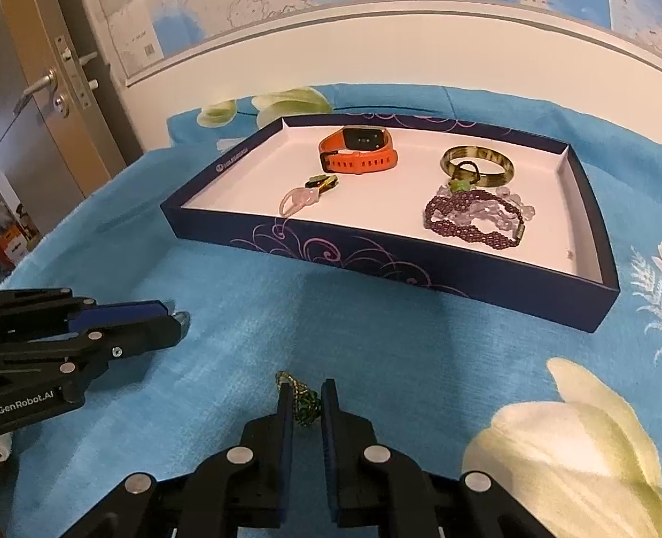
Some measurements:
Measured from the camera, the spot at (87, 124) is 42.8 cm away.
The spot at (289, 450) has a depth from the camera of 8.1 cm.
The distance from the camera to the spot at (356, 364) is 14.0 cm.
The front-to-back separation from the spot at (263, 389) back to the spot at (554, 229) is 4.8 cm.
